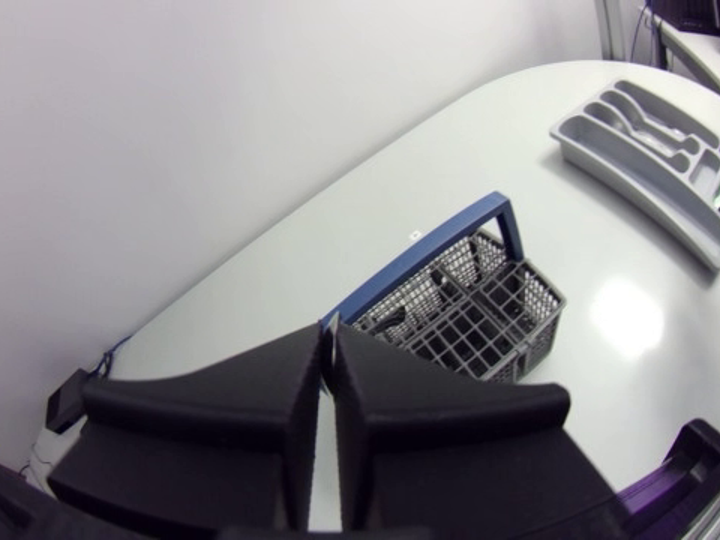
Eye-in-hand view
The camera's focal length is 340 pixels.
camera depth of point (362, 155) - 732 mm
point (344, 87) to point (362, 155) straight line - 164 mm
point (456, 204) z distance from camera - 542 mm
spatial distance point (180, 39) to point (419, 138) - 518 mm
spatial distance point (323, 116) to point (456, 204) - 323 mm
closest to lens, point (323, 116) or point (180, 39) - point (180, 39)
